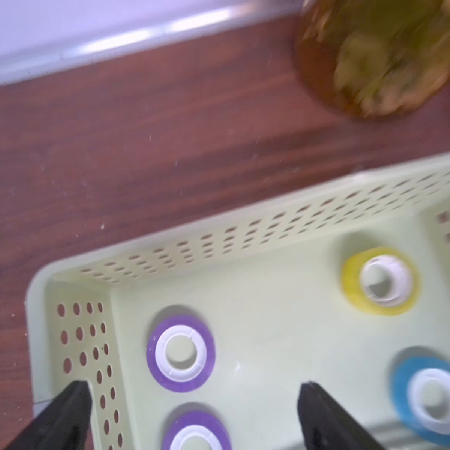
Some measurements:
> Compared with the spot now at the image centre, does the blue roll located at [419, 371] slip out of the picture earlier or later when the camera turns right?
later
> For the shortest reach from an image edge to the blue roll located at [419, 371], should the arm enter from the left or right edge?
right
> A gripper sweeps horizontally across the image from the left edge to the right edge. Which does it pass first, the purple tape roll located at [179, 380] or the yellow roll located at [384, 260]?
the purple tape roll
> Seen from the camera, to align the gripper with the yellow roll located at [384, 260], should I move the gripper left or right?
right
